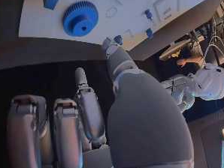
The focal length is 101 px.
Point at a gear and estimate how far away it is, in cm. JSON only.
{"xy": [80, 19], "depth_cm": 13.4}
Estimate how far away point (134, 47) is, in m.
0.423
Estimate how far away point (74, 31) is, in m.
0.148
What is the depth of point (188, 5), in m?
0.216
